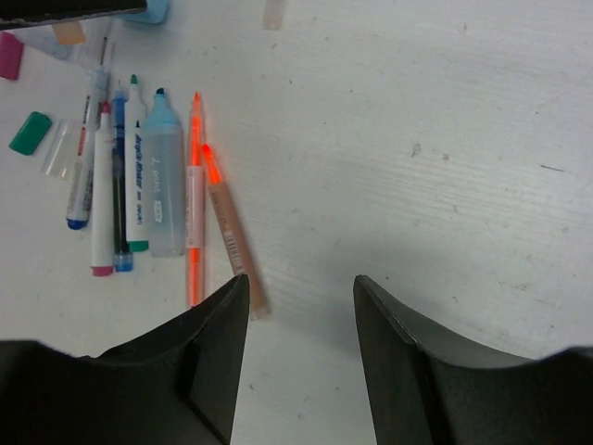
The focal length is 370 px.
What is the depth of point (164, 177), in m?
0.213
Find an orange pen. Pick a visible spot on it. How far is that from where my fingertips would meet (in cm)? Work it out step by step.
Where the fingertips would meet: pixel (300, 272), depth ≈ 14.9 cm
Orange pen: pixel (229, 222), depth ≈ 20.8 cm
Forward = object depth - fingertip depth = 20.8 - 14.9 = 5.9 cm
Right of the fingertips ≈ -4.1 cm
Down from the fingertips ≈ -2.1 cm
Total distance = √(forward² + right² + down²) = √(5.9² + (-4.1)² + (-2.1)²) = 7.5 cm
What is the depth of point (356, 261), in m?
0.196
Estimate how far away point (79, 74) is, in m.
0.246
